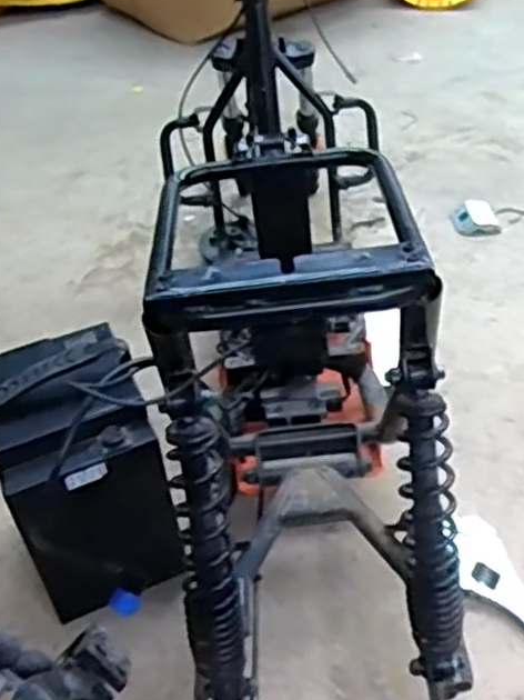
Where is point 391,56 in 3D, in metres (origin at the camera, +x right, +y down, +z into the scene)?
(0.328, -0.745, 1.945)

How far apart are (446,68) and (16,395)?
1546mm

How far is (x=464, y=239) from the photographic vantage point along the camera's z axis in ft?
4.627

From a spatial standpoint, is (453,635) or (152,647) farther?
(152,647)

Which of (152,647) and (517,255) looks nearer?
(152,647)

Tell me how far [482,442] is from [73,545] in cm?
59.5

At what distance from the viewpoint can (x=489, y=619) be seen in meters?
0.862

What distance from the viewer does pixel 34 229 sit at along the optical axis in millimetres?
1397

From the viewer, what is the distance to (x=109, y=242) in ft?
4.713

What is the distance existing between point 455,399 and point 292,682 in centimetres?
48.1

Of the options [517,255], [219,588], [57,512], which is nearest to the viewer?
[219,588]

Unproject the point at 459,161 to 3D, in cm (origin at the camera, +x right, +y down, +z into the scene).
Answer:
(41.2, -39.4, 160.5)

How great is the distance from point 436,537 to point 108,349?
1.199ft

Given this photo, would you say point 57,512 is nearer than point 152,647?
Yes

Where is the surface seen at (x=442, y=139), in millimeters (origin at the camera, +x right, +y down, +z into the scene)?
(389, -454, 1657)

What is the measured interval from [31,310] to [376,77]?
3.389 feet

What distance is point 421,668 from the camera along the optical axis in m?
0.703

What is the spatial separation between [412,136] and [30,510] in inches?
48.93

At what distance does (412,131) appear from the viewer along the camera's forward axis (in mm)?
1692

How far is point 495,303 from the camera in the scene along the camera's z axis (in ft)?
4.267

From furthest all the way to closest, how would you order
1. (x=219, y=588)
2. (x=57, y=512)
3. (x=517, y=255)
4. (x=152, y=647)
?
(x=517, y=255) > (x=152, y=647) > (x=57, y=512) > (x=219, y=588)

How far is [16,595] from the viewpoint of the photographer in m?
0.913

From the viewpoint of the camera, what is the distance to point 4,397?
769 millimetres
